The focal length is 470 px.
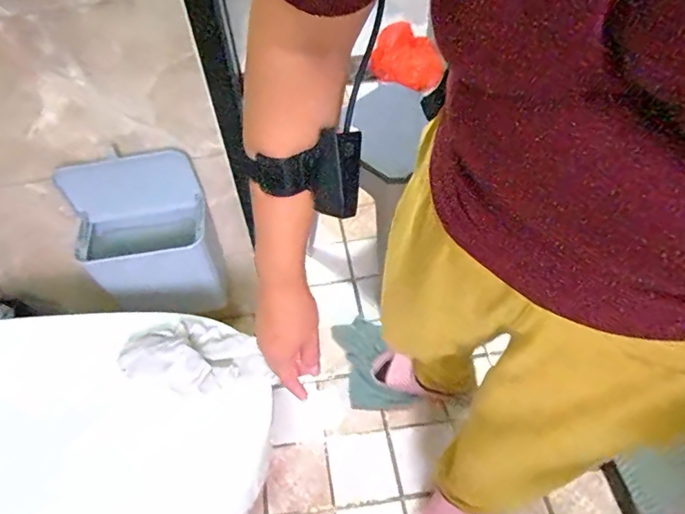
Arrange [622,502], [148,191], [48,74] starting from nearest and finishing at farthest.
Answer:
[48,74], [148,191], [622,502]

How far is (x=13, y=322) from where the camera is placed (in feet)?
2.620

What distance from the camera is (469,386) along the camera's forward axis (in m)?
1.141

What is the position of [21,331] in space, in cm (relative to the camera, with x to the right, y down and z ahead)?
(-56.7, 13.2, 79.6)

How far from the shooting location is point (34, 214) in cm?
94.0

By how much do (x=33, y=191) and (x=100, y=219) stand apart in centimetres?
13.5

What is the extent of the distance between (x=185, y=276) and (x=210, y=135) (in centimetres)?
33.1

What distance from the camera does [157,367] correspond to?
741 millimetres

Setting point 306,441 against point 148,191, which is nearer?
point 148,191

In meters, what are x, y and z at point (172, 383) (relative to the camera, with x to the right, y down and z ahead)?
(-0.270, 0.201, 0.733)

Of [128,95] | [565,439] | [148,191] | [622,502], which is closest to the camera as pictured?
[565,439]

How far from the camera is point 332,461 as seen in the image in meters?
1.092

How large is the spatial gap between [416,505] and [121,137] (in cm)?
95.7

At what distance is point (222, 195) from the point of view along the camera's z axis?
3.205 feet

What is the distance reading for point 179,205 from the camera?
3.127ft

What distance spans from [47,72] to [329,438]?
0.940 metres

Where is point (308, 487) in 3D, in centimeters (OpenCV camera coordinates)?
(-7.9, 51.7, 105.9)

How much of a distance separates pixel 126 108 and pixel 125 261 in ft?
0.961

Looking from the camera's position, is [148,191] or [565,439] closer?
[565,439]

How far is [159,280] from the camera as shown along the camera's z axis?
3.338ft

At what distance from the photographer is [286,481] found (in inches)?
41.76

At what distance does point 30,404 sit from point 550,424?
2.638 feet

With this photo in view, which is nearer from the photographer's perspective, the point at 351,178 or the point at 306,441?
the point at 351,178
